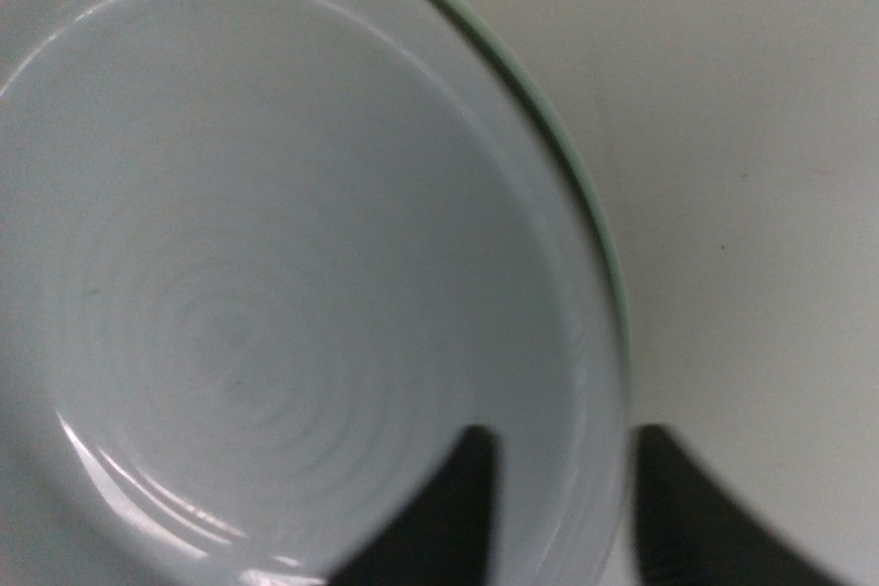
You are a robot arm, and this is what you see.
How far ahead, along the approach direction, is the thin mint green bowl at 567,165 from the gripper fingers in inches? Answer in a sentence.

To be level with the thin mint green bowl at 567,165, the gripper must still advance 2.5 inches.

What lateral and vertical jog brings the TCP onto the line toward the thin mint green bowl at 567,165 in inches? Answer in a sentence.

Getting the TCP in line with the thin mint green bowl at 567,165 takes 0.1 inches to the right and 1.6 inches up.

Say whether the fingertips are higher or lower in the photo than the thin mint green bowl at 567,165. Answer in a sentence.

In the photo, the fingertips appear lower than the thin mint green bowl at 567,165.

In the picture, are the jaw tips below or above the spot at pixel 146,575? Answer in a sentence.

The jaw tips appear above the spot at pixel 146,575 in the picture.

